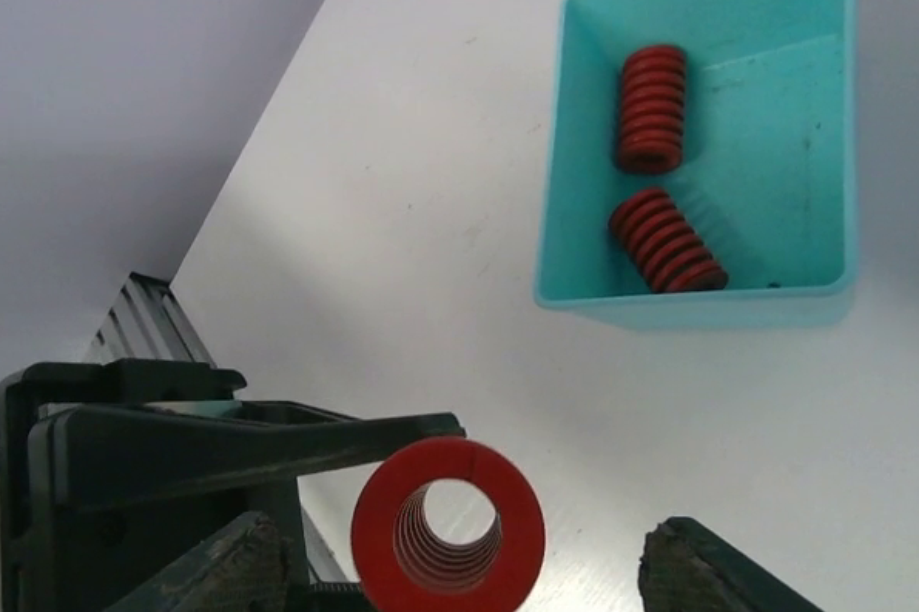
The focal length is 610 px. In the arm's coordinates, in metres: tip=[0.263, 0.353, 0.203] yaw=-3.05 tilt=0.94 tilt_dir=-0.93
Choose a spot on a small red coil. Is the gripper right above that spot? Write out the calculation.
Small red coil: at (437, 588)
Going straight down, the gripper lands at: (527, 544)
Error right in the image ≈ -0.016 m
Error up in the image ≈ -0.008 m
Image right, in the arm's axes = (cos(yaw), sin(yaw)) = (cos(-3.05), sin(-3.05)) = (-0.996, -0.091)
Image up, in the arm's axes = (-sin(yaw), cos(yaw)) = (0.091, -0.996)
Move = error right · image right + error up · image up = -0.016 · (-0.996, -0.091) + (-0.008) · (0.091, -0.996) = (0.015, 0.009) m
New position = tip + move = (0.263, 0.353) + (0.015, 0.009) = (0.278, 0.362) m
Length of the move = √(0.015² + 0.009²) = 0.017 m
Lined up (within 0.02 m)? 0.017 < 0.02, so yes
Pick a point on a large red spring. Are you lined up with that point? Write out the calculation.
Large red spring: at (673, 259)
Going straight down, the gripper lands at: (527, 544)
Error right in the image ≈ -0.001 m
Error up in the image ≈ 0.110 m
Image right, in the arm's axes = (cos(yaw), sin(yaw)) = (cos(-3.05), sin(-3.05)) = (-0.996, -0.091)
Image up, in the arm's axes = (-sin(yaw), cos(yaw)) = (0.091, -0.996)
Move = error right · image right + error up · image up = -0.001 · (-0.996, -0.091) + 0.110 · (0.091, -0.996) = (0.011, -0.109) m
New position = tip + move = (0.263, 0.353) + (0.011, -0.109) = (0.274, 0.244) m
Length of the move = √(0.011² + (-0.109)²) = 0.110 m
Lined up (within 0.02 m)? 0.110 ≥ 0.02, so no
